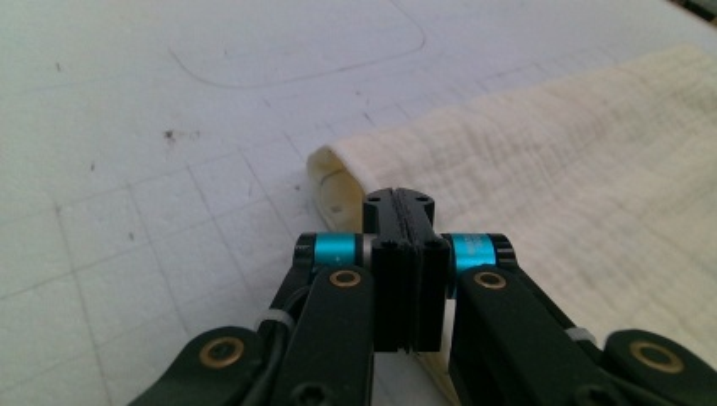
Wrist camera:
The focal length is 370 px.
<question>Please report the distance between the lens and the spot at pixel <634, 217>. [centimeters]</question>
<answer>about 16.8 cm</answer>
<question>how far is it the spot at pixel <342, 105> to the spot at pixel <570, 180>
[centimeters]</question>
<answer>about 11.4 cm</answer>
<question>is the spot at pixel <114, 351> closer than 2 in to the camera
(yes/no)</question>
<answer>no</answer>
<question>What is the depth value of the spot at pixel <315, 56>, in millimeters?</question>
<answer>about 188 mm</answer>
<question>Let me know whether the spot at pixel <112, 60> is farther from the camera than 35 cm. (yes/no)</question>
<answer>no</answer>
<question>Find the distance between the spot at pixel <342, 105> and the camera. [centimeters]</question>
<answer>about 17.0 cm</answer>
